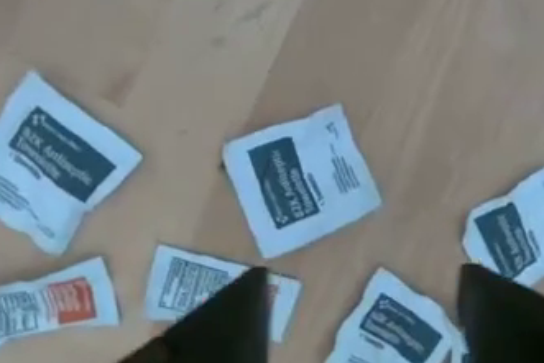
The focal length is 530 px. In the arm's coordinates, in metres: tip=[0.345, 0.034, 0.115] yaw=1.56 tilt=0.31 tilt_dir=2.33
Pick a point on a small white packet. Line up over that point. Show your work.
Small white packet: at (304, 188)
Spot straight below the gripper: (273, 200)
Offset right in the picture ≈ 0.013 m
Offset up in the picture ≈ 0.005 m
Picture right, in the arm's axes = (cos(yaw), sin(yaw)) = (cos(1.56), sin(1.56)) = (0.011, 1.000)
Picture up, in the arm's axes = (-sin(yaw), cos(yaw)) = (-1.000, 0.011)
Move = offset right × picture right + offset up × picture up = 0.013 × (0.011, 1.000) + 0.005 × (-1.000, 0.011) = (-0.005, 0.013) m
New position = tip + move = (0.345, 0.034) + (-0.005, 0.013) = (0.340, 0.047) m
Length of the move = √((-0.005)² + 0.013²) = 0.014 m
Lined up before moving (within 0.02 m)? 0.014 < 0.02, so yes
